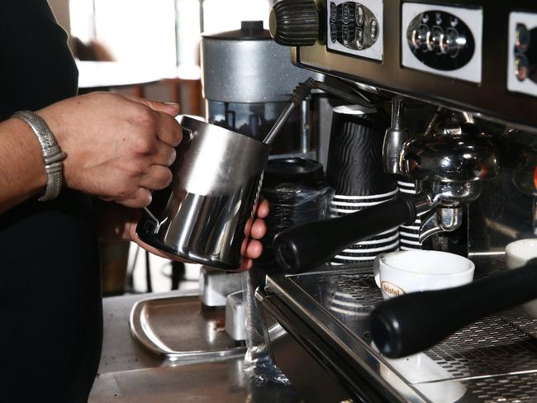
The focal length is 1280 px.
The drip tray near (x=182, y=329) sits 1.498 meters from the camera.
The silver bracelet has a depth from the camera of 1.073 meters.
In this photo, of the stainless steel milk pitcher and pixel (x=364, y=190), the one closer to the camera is the stainless steel milk pitcher.
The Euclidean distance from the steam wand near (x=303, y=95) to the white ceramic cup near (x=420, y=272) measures 0.207 meters.
